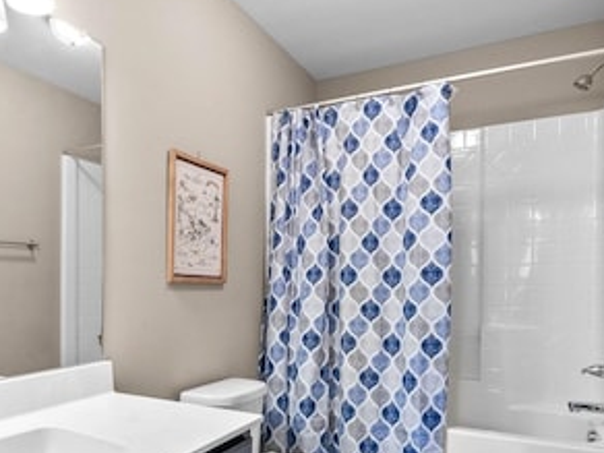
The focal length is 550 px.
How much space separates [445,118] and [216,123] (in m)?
0.96

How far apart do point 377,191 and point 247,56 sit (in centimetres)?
90

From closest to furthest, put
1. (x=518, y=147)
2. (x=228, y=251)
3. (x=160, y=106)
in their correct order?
1. (x=160, y=106)
2. (x=228, y=251)
3. (x=518, y=147)

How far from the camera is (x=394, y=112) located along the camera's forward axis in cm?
256

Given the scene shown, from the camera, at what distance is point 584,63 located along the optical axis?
2.96m

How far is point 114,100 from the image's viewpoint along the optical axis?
5.72ft

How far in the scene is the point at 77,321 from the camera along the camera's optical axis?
1.53 m

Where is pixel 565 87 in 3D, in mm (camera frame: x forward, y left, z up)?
(3032, -1245, 656)

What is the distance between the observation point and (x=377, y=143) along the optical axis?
2570 mm

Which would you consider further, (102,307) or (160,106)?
(160,106)

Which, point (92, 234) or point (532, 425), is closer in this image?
point (92, 234)

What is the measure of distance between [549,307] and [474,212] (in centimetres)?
59

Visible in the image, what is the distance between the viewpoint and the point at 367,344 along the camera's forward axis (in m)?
2.47

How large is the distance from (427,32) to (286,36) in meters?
0.70

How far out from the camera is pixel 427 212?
245cm

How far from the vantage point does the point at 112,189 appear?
5.58 ft

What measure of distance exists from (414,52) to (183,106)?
158 cm

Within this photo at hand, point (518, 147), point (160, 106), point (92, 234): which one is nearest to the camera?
point (92, 234)

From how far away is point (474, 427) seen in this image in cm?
292

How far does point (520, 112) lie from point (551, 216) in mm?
579

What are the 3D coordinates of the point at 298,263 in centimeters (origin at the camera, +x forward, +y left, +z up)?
(262, 4, -18)

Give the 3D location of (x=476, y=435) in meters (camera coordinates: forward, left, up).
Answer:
(2.37, -0.71, -0.88)

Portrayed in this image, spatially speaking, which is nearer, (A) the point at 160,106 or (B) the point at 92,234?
(B) the point at 92,234
